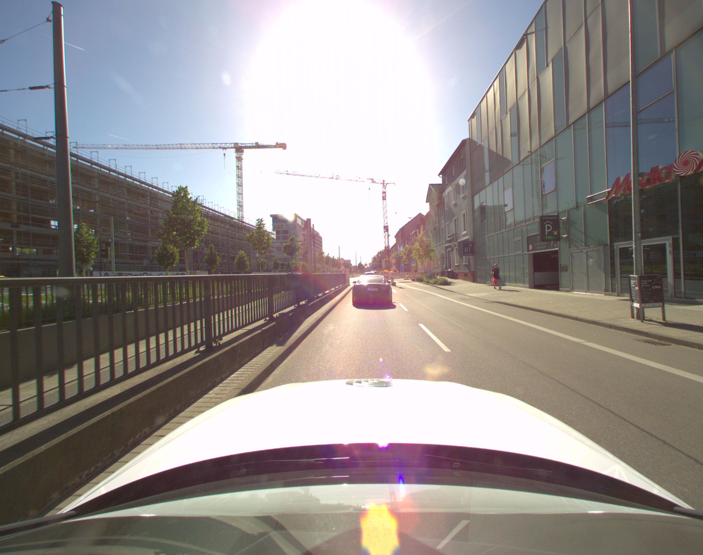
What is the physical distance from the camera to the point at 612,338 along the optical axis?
6.15 metres

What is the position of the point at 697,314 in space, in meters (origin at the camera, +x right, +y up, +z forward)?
(9.81, -1.04, 7.52)

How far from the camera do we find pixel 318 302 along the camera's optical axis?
35.9 feet

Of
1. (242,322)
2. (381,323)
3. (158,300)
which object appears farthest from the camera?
(381,323)

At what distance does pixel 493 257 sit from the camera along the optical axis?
81.8 ft

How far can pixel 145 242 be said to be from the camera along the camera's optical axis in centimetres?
5630

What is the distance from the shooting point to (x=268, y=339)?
5535mm

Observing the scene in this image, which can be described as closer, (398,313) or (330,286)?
(398,313)

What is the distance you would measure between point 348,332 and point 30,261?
53.4m

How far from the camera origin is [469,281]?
3090cm

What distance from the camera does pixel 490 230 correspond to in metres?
25.3

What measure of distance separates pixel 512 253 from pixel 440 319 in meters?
16.2

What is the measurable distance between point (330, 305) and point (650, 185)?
13.5 m

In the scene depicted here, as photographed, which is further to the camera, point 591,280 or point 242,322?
point 591,280

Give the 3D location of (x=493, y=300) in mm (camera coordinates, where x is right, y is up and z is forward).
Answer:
(7584, -1225, 14715)

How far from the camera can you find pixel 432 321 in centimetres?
886

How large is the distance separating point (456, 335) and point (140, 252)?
7343 cm

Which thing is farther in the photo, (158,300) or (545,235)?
(545,235)

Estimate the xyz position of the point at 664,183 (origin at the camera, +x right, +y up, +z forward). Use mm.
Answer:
(12035, 3543, 10180)

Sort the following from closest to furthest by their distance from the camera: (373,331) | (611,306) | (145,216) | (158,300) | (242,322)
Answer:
(158,300) → (242,322) → (373,331) → (611,306) → (145,216)

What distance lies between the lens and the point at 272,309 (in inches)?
251

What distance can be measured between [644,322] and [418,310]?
21.5 ft

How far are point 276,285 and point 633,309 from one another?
10052 millimetres
